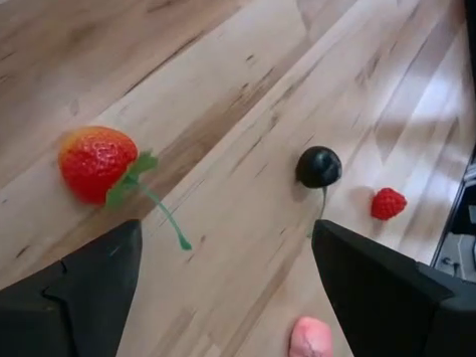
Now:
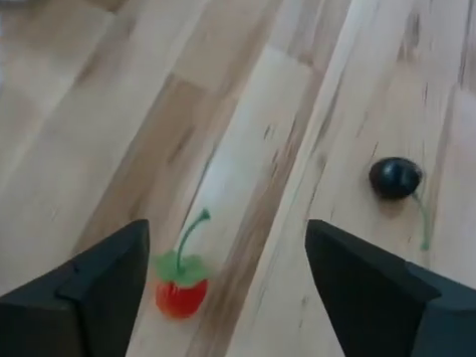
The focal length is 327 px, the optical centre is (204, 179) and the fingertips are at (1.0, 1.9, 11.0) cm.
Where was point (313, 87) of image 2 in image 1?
[299, 50]
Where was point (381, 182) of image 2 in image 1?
[310, 164]
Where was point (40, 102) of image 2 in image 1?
out of view
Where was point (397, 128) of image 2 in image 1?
[331, 131]
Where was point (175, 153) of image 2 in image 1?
[161, 6]
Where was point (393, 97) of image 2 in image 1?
[340, 105]
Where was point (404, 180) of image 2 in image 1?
[327, 172]
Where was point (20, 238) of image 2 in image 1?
out of view
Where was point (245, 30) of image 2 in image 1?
out of view
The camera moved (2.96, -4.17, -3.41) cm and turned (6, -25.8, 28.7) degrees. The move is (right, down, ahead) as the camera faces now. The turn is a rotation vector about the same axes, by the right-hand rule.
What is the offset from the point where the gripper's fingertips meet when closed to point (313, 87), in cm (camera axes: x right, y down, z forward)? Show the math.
Match in image 1: (299, 50)
Lens distortion: small
With the camera's turn undone = (299, 50) rotated by (-6, 25.8, -28.7) degrees = (391, -9)
Parallax in y = -9 - 87 = -96 px
Pixels from centre = -9 - 179 = -188 px
Depth = (focal length * move down - pixels from centre * move ahead) / parallax = (327 * (-4.17) - (-188) * (-3.41)) / (-96) = (-1363.59 - 641.08) / (-96) = -2004.67 / (-96) = 20.9 cm
Right of the camera = (x - centre x) * depth / focal length = (313 - 204) * 20.9 / 327 = 7.0 cm
Down from the camera = (y - centre y) * depth / focal length = (87 - 179) * 20.9 / 327 = -5.9 cm
Offset = (right, down, depth) - fingertips = (7.0, -5.9, 20.9) - (1.0, 1.9, 11.0) = (6.0, -7.8, 9.9) cm
Would closing now pinch that exact spot? no
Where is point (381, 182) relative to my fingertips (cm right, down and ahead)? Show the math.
Match in image 1: (310, 164)
Lens distortion: small
With the camera's turn undone = (310, 164) rotated by (-6, 25.8, -28.7) degrees = (487, 91)
Parallax in x = 487 - 381 = 106 px
Pixels from centre = 487 - 204 = 283 px
Depth = (focal length * move right - pixels from centre * move ahead) / parallax = (327 * 2.96 - 283 * (-3.41)) / 106 = (967.92 - (-965.03)) / 106 = 1932.95 / 106 = 18.2 cm
Right of the camera = (x - centre x) * depth / focal length = (381 - 204) * 18.2 / 327 = 9.9 cm
Down from the camera = (y - centre y) * depth / focal length = (182 - 179) * 18.2 / 327 = 0.2 cm
Offset = (right, down, depth) - fingertips = (9.9, 0.2, 18.2) - (1.0, 1.9, 11.0) = (8.9, -1.7, 7.2) cm
Would closing now pinch that exact spot? no
